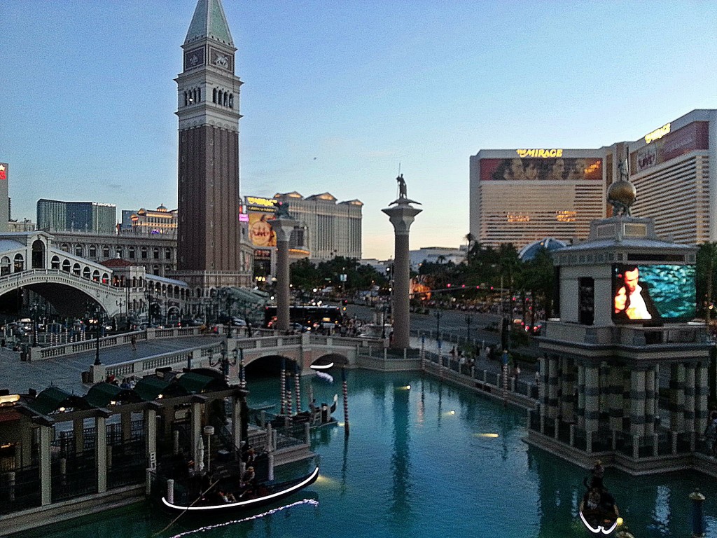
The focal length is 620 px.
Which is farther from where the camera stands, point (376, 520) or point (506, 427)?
point (506, 427)

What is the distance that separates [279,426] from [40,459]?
41.3ft

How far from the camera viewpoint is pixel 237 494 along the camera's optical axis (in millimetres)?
20922

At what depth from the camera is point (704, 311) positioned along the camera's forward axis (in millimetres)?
59812

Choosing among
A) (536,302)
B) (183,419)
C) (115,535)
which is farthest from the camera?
(536,302)

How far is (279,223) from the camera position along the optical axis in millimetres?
61156

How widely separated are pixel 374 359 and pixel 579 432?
26.9 m

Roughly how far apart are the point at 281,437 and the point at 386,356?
23.9 meters

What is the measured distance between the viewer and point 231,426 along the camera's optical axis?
25.0 m

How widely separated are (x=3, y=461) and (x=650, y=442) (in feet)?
75.6

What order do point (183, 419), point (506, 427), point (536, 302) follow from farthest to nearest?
point (536, 302), point (506, 427), point (183, 419)

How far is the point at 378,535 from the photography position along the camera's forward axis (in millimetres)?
20141

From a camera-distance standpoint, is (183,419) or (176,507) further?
(183,419)

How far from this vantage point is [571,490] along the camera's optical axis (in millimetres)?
23609

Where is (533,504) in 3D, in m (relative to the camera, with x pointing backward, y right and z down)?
(-22.55, 6.35, 8.50)

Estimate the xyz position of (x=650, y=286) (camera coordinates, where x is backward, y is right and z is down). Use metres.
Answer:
(-25.14, 11.80, 0.72)

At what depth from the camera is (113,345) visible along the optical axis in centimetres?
4578

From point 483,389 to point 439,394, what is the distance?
3.04 metres

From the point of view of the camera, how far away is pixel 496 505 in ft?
73.6

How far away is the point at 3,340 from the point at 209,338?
1947cm

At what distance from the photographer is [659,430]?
87.0 feet

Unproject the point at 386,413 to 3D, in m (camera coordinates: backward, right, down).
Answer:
(-37.16, 1.65, 8.62)

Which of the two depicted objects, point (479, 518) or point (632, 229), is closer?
point (479, 518)
